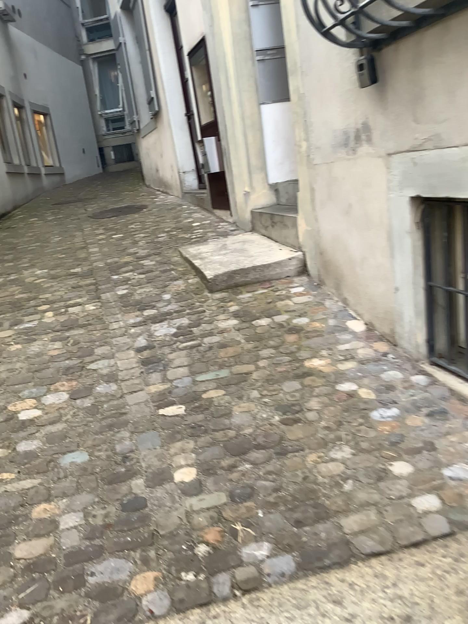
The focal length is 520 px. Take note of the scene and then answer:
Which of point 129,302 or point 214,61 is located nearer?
point 129,302

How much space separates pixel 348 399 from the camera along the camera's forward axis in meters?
2.11

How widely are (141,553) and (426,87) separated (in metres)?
1.84

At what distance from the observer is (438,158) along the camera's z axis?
74.7 inches

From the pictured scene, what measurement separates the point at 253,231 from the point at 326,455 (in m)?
2.74

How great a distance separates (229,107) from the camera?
14.1 feet

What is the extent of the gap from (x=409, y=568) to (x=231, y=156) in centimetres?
366

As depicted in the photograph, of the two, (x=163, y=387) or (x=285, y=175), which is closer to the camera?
(x=163, y=387)

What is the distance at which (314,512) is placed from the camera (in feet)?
5.19

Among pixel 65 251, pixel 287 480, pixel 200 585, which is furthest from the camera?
pixel 65 251

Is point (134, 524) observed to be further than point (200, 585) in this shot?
Yes

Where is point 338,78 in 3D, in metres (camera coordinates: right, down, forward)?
(0.51, -1.09, 2.50)

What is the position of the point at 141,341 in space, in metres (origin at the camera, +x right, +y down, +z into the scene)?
(-0.48, 0.19, 2.74)

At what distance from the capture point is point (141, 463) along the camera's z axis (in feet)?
6.13

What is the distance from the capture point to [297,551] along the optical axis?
1.46 meters

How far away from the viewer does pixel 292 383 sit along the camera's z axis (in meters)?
2.27

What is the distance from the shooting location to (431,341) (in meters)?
2.34

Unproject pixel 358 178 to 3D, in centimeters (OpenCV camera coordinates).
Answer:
(60, -61, 250)

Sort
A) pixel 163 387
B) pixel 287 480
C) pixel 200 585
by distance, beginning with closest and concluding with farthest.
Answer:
pixel 200 585 → pixel 287 480 → pixel 163 387

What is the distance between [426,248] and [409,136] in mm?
467

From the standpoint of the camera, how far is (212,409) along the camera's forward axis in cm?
214

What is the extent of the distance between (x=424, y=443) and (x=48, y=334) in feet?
6.78

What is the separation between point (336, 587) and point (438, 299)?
1.34 meters
